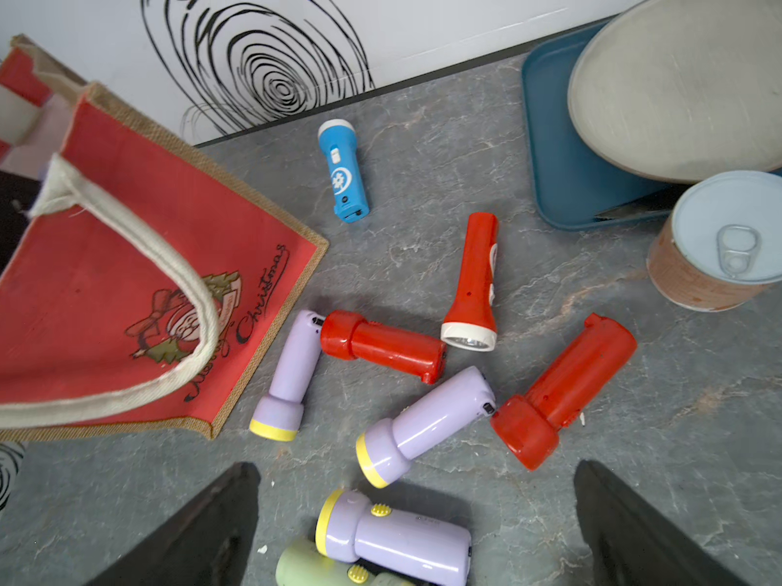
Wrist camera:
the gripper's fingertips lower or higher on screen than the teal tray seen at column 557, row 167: Lower.
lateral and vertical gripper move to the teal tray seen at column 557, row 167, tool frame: Right by 13.6 cm; up by 4.6 cm.
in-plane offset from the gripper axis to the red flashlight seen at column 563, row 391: Right by 10.5 cm; down by 8.1 cm.
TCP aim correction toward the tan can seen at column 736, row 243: Right by 20.2 cm; up by 2.0 cm.
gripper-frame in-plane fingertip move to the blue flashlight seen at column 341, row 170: Left by 9.4 cm; up by 3.4 cm.
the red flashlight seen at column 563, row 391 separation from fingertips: 18.2 cm.
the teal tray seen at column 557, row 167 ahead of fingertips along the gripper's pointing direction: 28.2 cm.
